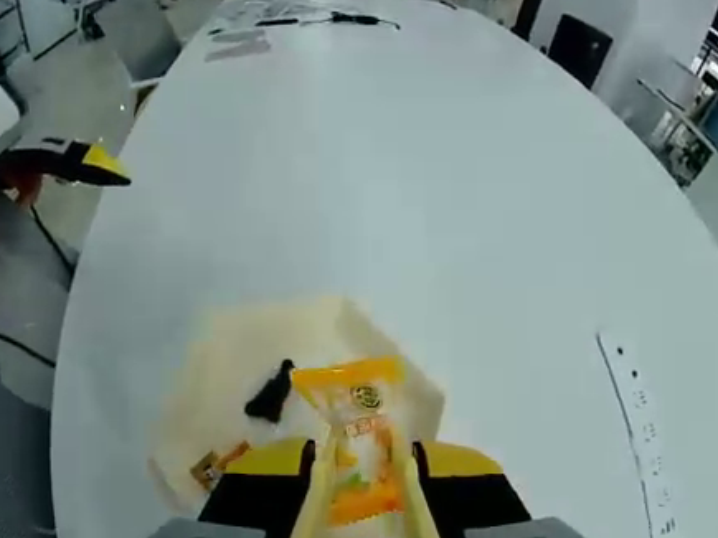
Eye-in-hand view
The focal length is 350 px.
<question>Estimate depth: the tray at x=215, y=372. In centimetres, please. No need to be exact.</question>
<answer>Approximately 25cm.</answer>
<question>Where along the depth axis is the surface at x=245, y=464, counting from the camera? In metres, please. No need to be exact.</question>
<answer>Looks like 0.08m.</answer>
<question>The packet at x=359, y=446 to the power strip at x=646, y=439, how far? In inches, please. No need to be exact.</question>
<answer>Approximately 14in.</answer>
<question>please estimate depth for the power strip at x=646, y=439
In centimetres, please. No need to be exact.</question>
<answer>25cm.</answer>
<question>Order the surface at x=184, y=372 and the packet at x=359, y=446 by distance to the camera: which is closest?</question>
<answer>Looks like the packet at x=359, y=446.</answer>
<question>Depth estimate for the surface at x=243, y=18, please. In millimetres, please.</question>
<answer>Roughly 805mm.</answer>
